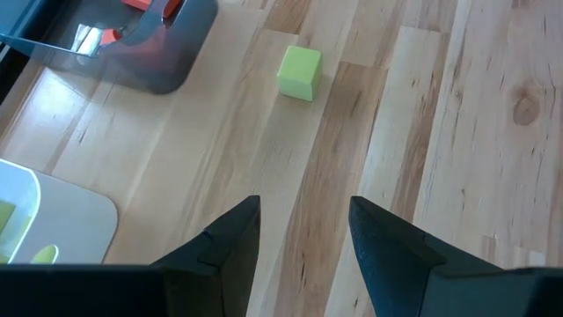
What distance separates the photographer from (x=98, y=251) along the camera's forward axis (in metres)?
0.22

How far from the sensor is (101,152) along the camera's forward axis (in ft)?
0.84

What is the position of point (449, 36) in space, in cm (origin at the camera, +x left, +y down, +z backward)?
(-14.5, -10.9, -24.8)

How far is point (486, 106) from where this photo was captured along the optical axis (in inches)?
8.88

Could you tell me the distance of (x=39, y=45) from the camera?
233 millimetres

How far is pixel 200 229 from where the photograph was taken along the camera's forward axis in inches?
8.84

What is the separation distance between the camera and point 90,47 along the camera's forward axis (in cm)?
29.2

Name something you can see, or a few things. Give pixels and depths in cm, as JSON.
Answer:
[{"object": "green cube", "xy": [299, 71], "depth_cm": 22.3}]

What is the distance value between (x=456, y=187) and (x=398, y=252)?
16.9 cm

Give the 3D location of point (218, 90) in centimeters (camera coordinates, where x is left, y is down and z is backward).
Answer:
(5.9, -6.5, -26.0)

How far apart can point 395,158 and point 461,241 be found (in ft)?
0.24

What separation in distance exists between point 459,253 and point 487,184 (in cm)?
17.9

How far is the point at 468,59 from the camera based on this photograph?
0.24 metres

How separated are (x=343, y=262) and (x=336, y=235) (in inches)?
0.77

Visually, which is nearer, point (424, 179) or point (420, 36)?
point (424, 179)

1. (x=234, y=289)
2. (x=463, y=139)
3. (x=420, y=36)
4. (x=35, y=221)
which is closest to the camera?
(x=234, y=289)

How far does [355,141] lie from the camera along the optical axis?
230 mm

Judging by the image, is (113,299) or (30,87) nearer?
(113,299)
